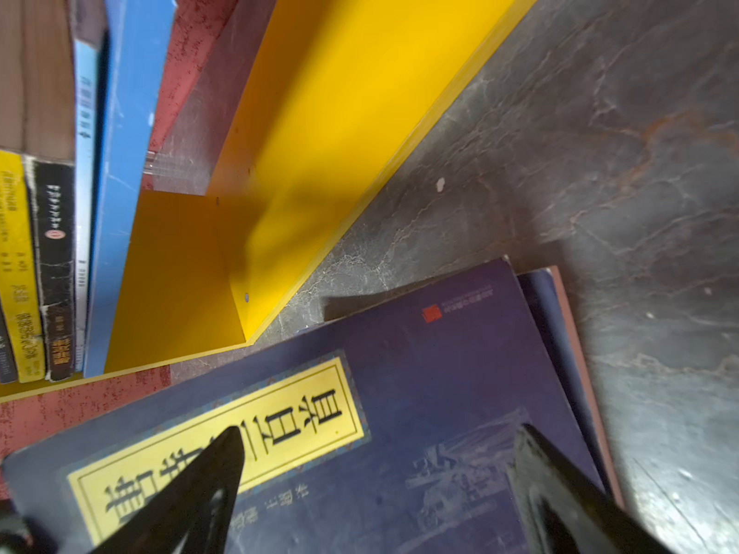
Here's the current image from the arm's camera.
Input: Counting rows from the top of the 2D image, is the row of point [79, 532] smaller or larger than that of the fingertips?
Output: larger
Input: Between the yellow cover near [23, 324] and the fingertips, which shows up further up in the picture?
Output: the yellow cover near [23, 324]
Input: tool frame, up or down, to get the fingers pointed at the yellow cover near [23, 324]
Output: down
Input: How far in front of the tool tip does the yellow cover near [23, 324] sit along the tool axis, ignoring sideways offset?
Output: around 8.9 centimetres
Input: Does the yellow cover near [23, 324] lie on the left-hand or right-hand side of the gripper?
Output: left
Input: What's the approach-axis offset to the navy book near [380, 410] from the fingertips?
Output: around 2.7 centimetres
